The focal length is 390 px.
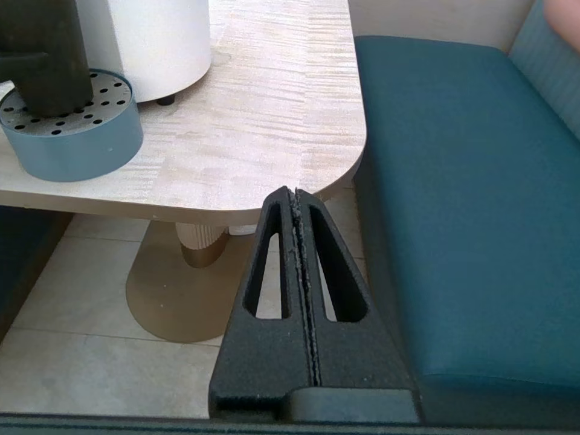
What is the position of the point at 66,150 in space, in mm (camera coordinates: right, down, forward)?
(-188, -56, 310)

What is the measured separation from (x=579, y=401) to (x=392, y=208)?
0.418 m

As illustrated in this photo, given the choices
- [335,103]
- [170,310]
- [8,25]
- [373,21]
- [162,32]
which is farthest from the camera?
[373,21]

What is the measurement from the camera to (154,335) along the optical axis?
0.982 metres

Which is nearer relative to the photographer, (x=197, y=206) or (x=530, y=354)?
(x=197, y=206)

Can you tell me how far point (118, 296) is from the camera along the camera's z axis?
41.51 inches

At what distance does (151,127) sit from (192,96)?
75 mm

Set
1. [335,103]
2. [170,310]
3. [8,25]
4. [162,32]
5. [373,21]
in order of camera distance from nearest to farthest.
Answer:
[8,25] < [162,32] < [335,103] < [170,310] < [373,21]

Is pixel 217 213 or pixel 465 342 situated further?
pixel 465 342

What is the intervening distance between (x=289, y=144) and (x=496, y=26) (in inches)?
52.13

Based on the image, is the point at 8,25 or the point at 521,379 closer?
the point at 8,25

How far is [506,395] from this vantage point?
0.601 meters

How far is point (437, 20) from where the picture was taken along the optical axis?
1.368m

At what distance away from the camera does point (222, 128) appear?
421 millimetres

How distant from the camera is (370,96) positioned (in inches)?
43.16

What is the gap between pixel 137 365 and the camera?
92.7 centimetres

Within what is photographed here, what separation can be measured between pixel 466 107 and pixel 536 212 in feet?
1.254

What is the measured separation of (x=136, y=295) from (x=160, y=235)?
0.725ft

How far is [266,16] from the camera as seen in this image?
649 millimetres

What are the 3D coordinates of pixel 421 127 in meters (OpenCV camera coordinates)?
(0.322, -0.222, 0.989)

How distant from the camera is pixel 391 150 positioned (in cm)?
92.4

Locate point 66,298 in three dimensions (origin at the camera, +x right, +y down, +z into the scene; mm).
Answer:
(-631, 229, 1039)

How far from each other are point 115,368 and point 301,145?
810 mm
